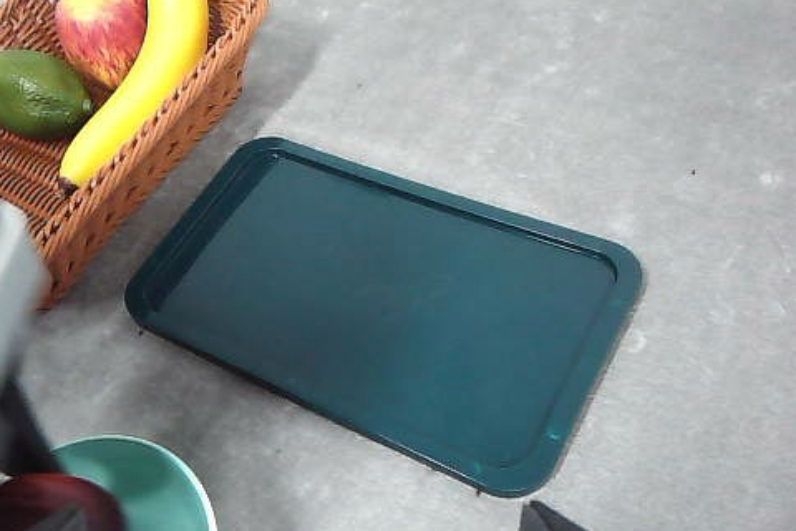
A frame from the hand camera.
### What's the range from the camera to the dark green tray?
42.0 cm.

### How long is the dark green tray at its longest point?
27.0 cm.

